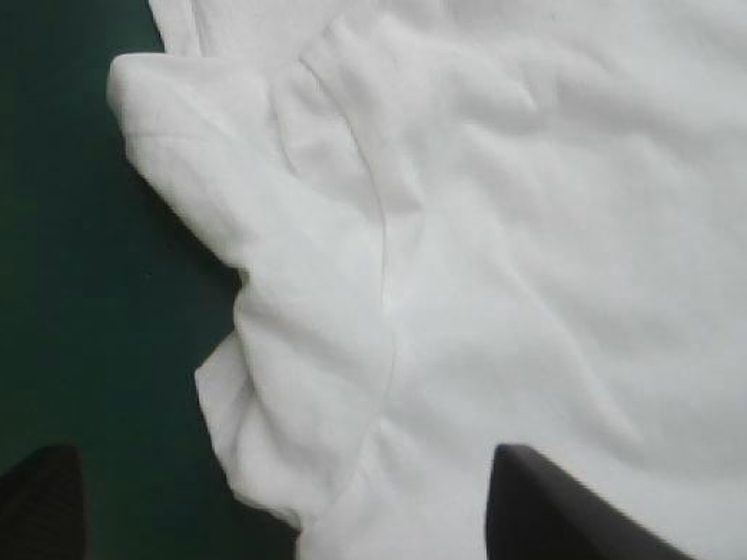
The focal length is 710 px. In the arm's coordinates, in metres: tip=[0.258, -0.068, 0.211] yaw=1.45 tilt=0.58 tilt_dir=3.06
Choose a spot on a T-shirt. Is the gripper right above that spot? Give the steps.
T-shirt: pixel (475, 204)
Where the gripper would land: (298, 479)
Error right in the picture ≈ 0.069 m
Error up in the picture ≈ 0.097 m
Picture right, in the arm's axes = (cos(yaw), sin(yaw)) = (cos(1.45), sin(1.45)) = (0.121, 0.993)
Picture up, in the arm's axes = (-sin(yaw), cos(yaw)) = (-0.993, 0.121)
Move = error right × picture right + error up × picture up = 0.069 × (0.121, 0.993) + 0.097 × (-0.993, 0.121) = (-0.088, 0.080) m
Target = tip + move = (0.258, -0.068) + (-0.088, 0.080) = (0.170, 0.012) m
Length of the move = √((-0.088)² + 0.080²) = 0.119 m
Lined up (within 0.02 m)? 0.119 ≥ 0.02, so no
